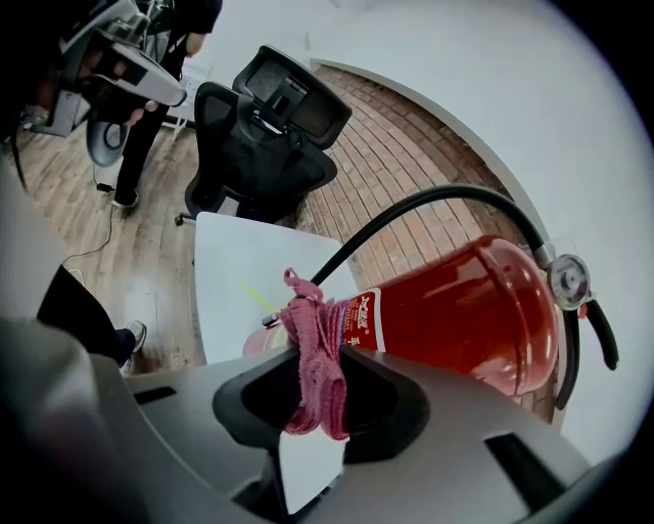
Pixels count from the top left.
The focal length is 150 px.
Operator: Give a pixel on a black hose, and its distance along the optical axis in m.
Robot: (x=427, y=194), 0.124 meters
